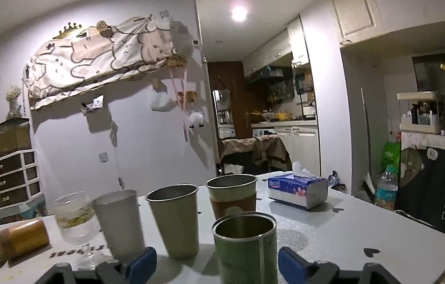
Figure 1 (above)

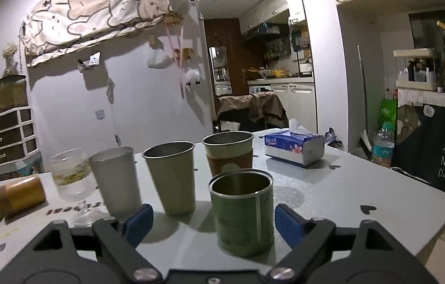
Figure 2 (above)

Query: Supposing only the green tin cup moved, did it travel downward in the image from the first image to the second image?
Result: no
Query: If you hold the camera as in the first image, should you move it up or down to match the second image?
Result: down
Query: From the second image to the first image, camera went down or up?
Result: up
